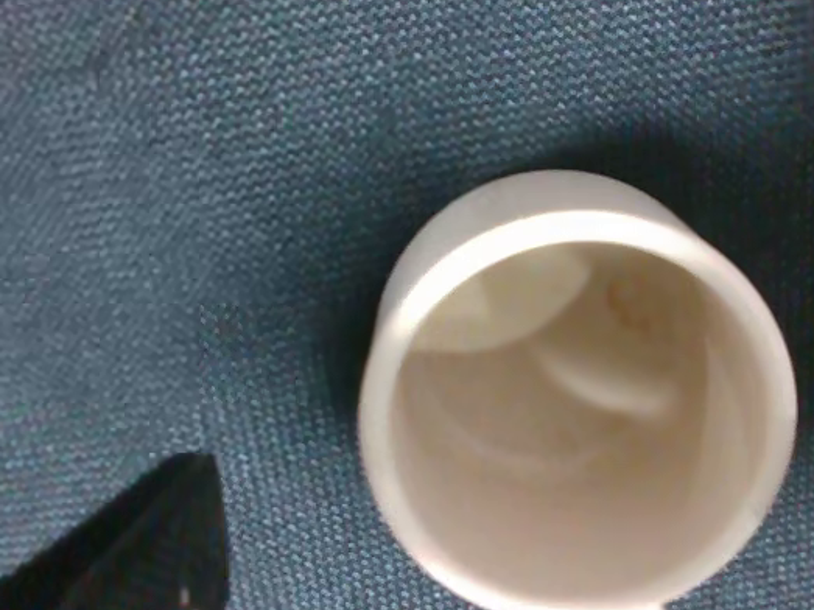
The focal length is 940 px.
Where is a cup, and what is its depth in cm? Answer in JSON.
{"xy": [579, 391], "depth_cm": 15.8}
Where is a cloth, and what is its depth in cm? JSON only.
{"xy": [246, 92], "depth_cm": 14.4}
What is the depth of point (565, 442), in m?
0.157
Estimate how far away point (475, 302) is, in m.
0.152
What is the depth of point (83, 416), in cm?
15.6
